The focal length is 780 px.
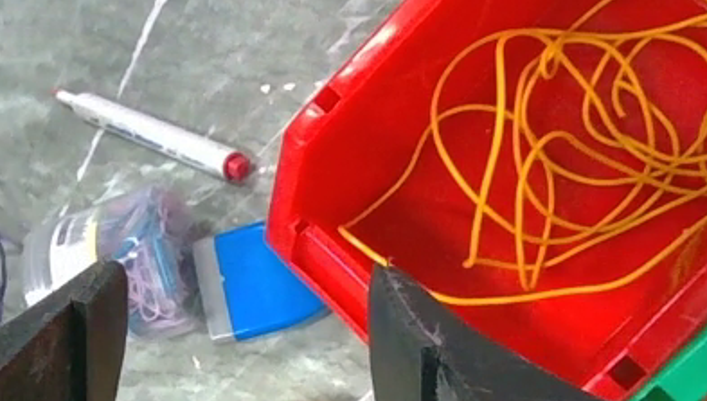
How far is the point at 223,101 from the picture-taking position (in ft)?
1.115

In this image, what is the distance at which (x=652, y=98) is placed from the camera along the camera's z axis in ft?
0.937

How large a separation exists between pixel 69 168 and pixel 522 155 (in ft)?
0.679

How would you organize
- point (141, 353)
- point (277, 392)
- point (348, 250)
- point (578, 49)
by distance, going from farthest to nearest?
1. point (141, 353)
2. point (277, 392)
3. point (578, 49)
4. point (348, 250)

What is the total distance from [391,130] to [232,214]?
3.59 inches

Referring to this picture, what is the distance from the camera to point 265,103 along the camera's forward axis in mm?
334

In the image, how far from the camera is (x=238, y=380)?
0.319 meters

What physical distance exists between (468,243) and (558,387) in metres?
0.209

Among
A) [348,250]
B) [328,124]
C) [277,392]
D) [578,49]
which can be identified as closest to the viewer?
[328,124]

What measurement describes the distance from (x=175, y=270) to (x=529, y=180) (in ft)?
0.445

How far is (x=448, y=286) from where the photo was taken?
0.294m

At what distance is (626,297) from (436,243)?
6.8 centimetres

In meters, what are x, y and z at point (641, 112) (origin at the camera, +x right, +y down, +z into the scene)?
(0.101, -0.031, 0.286)

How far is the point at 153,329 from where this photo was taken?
294 millimetres

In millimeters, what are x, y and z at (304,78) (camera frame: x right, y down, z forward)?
(-21, -52, 330)

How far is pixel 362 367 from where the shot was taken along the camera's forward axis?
0.306m

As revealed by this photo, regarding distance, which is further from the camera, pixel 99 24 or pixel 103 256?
pixel 99 24

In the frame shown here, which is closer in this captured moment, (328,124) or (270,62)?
(328,124)

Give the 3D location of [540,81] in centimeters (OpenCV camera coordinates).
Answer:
(6.8, -4.4, 29.4)

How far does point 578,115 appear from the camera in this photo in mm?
290

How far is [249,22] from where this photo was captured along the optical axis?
1.122 ft

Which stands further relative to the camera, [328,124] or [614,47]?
[614,47]

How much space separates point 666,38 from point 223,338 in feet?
0.643
